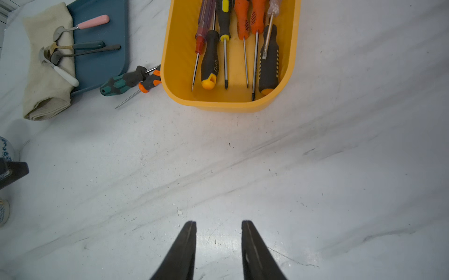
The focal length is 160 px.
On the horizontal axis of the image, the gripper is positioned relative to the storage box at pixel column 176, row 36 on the right.
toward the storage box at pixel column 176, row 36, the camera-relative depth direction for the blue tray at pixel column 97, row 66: closer
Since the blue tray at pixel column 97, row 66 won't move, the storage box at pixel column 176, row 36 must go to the left in the image to meet it.
